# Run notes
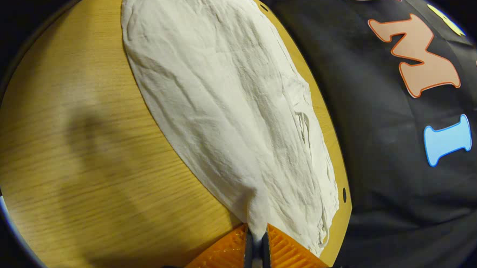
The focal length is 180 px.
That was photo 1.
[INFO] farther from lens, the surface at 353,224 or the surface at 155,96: The surface at 353,224
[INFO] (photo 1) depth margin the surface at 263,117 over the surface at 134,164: 9.9 centimetres
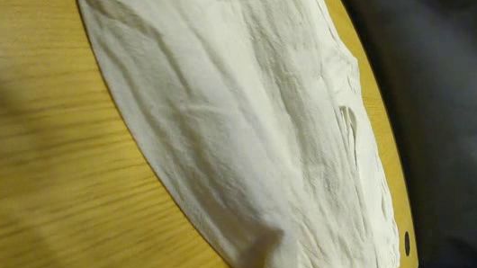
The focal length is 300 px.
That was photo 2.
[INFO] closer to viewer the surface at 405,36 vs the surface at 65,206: The surface at 65,206
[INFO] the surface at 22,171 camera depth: 6.8 centimetres
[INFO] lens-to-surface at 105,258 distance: 7.8 centimetres
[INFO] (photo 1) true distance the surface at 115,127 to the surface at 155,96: 3.6 centimetres
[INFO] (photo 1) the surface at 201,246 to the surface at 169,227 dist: 2.9 centimetres
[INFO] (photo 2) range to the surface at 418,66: 55.5 centimetres
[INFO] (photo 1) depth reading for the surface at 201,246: 9.4 centimetres
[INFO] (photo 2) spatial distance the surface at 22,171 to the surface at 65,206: 1.9 centimetres
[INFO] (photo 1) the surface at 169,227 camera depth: 8.7 centimetres
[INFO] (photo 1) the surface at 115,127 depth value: 8.4 centimetres
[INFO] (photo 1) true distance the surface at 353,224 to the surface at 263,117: 82.9 centimetres
